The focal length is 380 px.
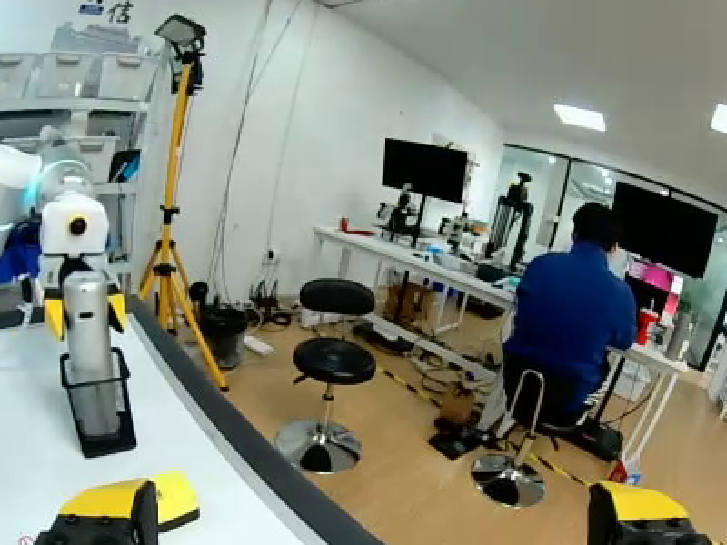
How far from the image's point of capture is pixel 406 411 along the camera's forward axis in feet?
6.416

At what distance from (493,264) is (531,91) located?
9.413ft

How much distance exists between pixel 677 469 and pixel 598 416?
0.732 m

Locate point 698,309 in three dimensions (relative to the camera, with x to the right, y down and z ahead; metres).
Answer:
(4.430, 0.307, 3.618)

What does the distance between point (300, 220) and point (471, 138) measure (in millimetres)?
2935

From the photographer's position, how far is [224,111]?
8.073 ft

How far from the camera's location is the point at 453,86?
14.080ft

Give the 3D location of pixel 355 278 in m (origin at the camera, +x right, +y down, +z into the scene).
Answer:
(-0.084, 0.064, 3.915)

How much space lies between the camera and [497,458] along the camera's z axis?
62.29 inches

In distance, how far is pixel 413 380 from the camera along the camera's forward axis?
2328mm

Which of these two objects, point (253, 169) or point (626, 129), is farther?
point (626, 129)

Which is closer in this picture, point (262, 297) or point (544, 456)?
point (544, 456)

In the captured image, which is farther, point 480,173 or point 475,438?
point 480,173

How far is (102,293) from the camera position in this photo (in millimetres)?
316

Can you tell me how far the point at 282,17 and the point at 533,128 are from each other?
13.176 feet

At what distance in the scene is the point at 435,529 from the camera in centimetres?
115.3

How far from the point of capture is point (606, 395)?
2.005 meters

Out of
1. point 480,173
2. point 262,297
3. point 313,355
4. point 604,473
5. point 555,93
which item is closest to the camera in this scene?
point 313,355

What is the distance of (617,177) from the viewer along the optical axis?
465.2 cm

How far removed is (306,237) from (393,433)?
80.49 inches

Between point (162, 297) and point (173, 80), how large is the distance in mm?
1178

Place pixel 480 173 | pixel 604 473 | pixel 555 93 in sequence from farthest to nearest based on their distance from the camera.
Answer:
pixel 480 173
pixel 555 93
pixel 604 473

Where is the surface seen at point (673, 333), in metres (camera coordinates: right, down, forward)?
(1.334, 0.211, 1.239)
